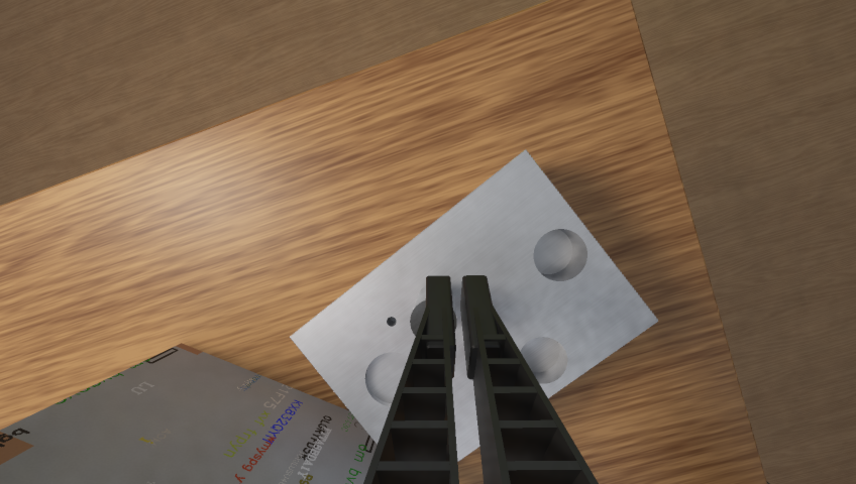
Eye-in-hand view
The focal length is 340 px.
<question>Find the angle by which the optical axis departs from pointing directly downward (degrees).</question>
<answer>6</answer>
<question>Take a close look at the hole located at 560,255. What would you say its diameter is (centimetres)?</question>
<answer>2.8</answer>
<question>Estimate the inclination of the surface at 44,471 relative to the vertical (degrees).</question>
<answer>0</answer>
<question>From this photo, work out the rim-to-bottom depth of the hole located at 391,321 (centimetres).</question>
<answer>0.9</answer>
